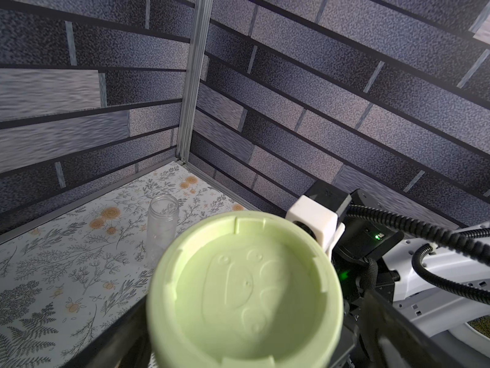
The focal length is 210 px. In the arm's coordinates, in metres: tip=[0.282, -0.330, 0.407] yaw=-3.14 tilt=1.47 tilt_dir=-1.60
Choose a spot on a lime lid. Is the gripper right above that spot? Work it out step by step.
Lime lid: at (248, 293)
Spot straight below the gripper: (258, 299)
Offset right in the image ~ -0.008 m
Offset up in the image ~ -0.006 m (as if seen from straight overhead; perspective puts the point's pixel above the landing spot)
Image right, in the arm's axes = (cos(yaw), sin(yaw)) = (cos(-3.14), sin(-3.14)) = (-1.000, -0.002)
Image up, in the arm's axes = (-sin(yaw), cos(yaw)) = (0.002, -1.000)
Move = offset right * image right + offset up * image up = -0.008 * (-1.000, -0.002) + (-0.006) * (0.002, -1.000) = (0.008, 0.006) m
New position = tip + move = (0.282, -0.330) + (0.008, 0.006) = (0.290, -0.324) m
Length of the move = sqrt(0.008**2 + 0.006**2) = 0.010 m
Lined up (within 0.02 m)? 0.010 < 0.02, so yes
